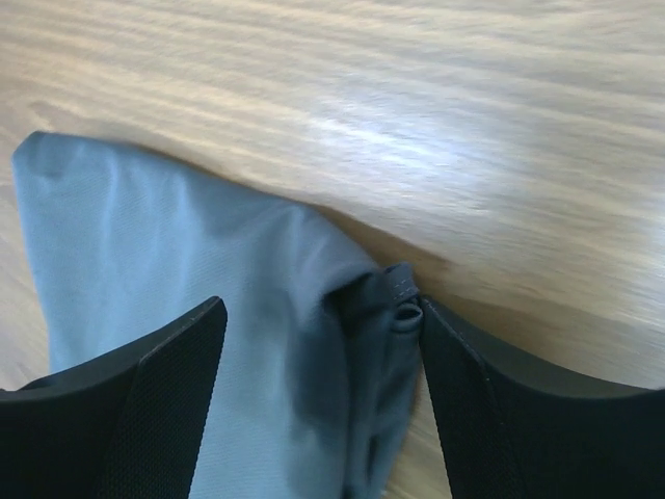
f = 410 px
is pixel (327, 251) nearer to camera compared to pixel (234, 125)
Yes

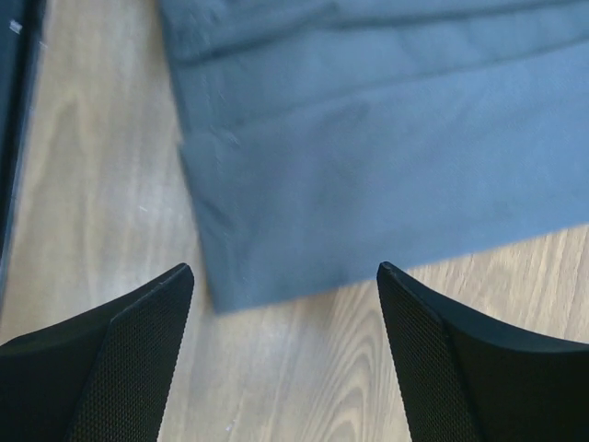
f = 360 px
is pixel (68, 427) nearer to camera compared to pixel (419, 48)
Yes

